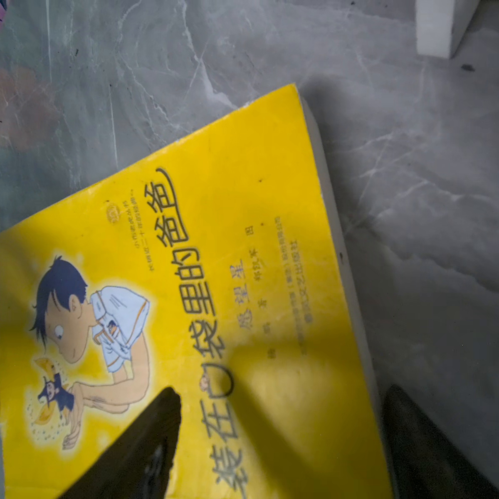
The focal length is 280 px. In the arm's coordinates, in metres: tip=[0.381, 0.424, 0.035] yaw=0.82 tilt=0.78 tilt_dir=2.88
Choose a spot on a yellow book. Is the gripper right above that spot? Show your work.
Yellow book: pixel (178, 279)
Spot straight below the gripper: (280, 396)
Error right in the picture ≈ -0.047 m
Error up in the picture ≈ 0.039 m
Picture right, in the arm's axes = (cos(yaw), sin(yaw)) = (cos(0.82), sin(0.82)) = (0.682, 0.731)
Picture up, in the arm's axes = (-sin(yaw), cos(yaw)) = (-0.731, 0.682)
Move = error right × picture right + error up × picture up = -0.047 × (0.682, 0.731) + 0.039 × (-0.731, 0.682) = (-0.061, -0.008) m
Target = tip + move = (0.381, 0.424) + (-0.061, -0.008) = (0.320, 0.416) m
Length of the move = √((-0.061)² + (-0.008)²) = 0.062 m
Lined up (within 0.02 m)? 0.062 ≥ 0.02, so no
